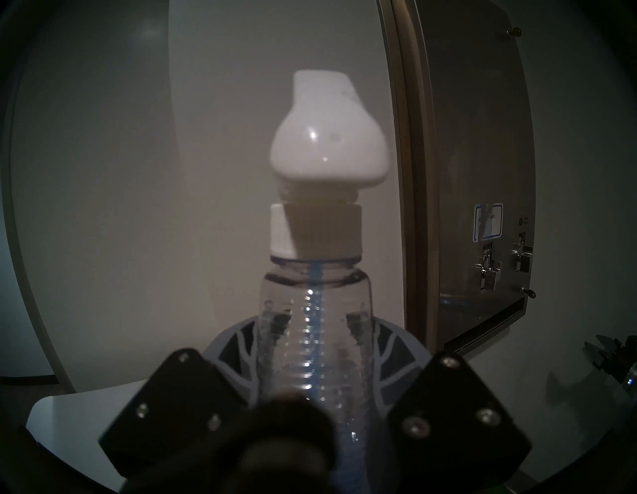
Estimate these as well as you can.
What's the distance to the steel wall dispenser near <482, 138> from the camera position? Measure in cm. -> 33.2 cm.
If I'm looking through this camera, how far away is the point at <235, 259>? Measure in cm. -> 28.1 cm.
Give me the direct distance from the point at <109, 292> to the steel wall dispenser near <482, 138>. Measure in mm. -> 743 mm.
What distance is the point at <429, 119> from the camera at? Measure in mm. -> 292 mm.
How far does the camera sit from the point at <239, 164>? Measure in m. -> 0.264 m.
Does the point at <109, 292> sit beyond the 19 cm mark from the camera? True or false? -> True.
